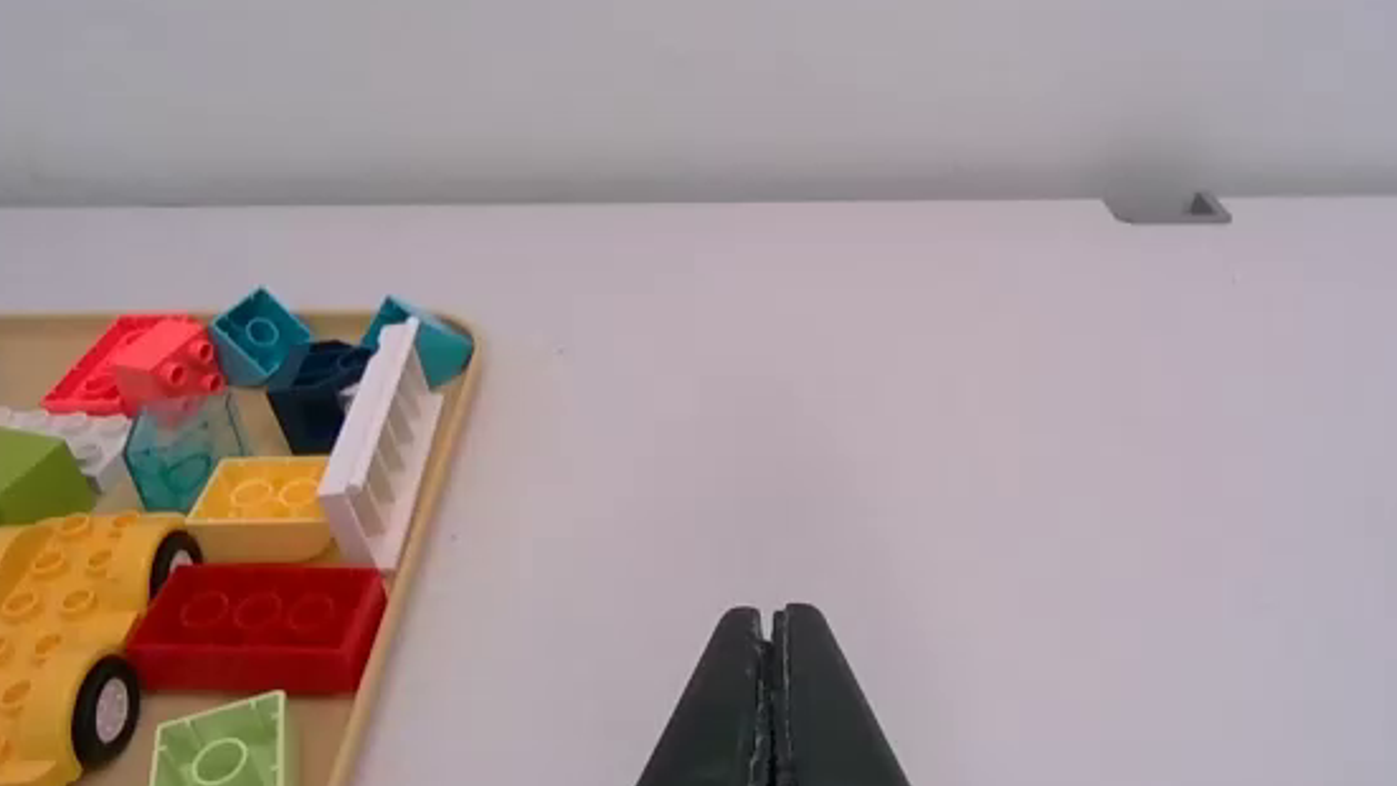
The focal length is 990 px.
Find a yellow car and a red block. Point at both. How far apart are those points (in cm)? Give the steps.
Yellow car: at (29, 647), depth: about 28.2 cm
Red block: at (259, 627), depth: about 28.8 cm
Difference in the image plane: about 6.4 cm
Depth difference = 28.8 - 28.2 = 0.6 cm
Total distance = sqrt(difference in the image plane^2 + depth difference^2) = sqrt(6.4^2 + 0.6^2) = 6.4 cm
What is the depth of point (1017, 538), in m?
0.35
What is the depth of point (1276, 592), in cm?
33.1
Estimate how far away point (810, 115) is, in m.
0.57
